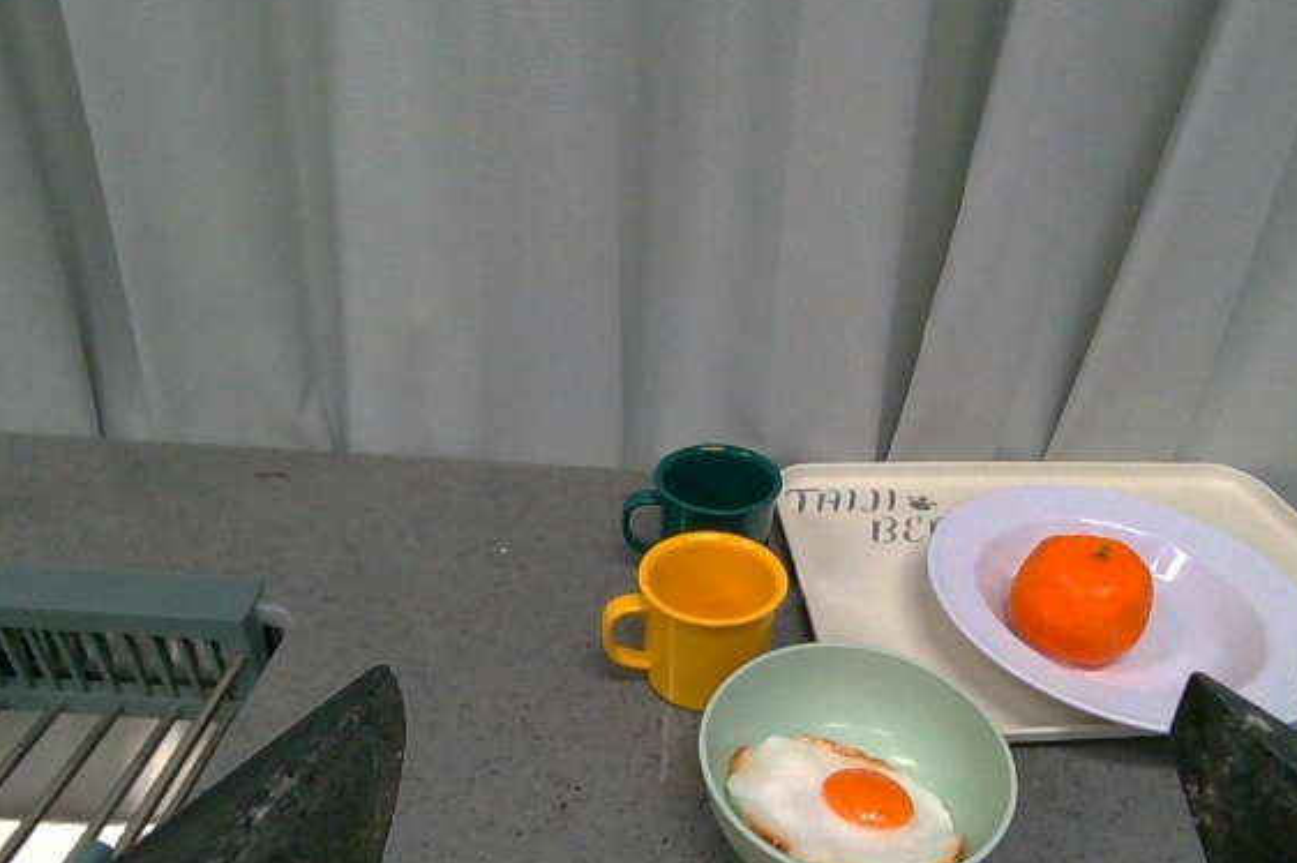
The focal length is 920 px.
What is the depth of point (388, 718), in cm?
9.4
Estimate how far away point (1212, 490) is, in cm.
70.2
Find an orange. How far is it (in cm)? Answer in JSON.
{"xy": [1083, 589], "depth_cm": 50.1}
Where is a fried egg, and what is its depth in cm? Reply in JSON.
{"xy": [818, 797], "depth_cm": 41.7}
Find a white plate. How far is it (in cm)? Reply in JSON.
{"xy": [1233, 621], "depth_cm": 56.3}
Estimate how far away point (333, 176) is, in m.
0.585
